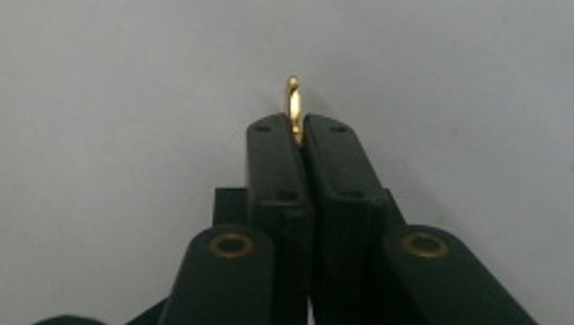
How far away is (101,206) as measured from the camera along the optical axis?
127 mm

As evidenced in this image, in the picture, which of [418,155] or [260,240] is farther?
[418,155]

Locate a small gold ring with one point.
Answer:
(291,101)

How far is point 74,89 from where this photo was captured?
130mm

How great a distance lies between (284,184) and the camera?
0.264ft

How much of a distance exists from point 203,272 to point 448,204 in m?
0.083

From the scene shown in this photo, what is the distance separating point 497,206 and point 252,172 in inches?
2.93

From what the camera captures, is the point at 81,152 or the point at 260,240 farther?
the point at 81,152

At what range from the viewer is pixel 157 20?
0.438 ft

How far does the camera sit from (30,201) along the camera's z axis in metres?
0.126

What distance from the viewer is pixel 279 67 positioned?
134mm

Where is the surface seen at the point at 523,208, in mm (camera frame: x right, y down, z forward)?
(56, 11, 134)

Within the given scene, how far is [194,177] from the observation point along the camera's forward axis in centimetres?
12.9

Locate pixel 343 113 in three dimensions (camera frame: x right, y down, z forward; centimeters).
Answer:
(1.4, -1.2, 13.4)

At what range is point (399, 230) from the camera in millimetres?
75

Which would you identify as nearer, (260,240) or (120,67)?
(260,240)

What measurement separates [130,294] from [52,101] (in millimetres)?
52

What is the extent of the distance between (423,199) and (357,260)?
5.9cm
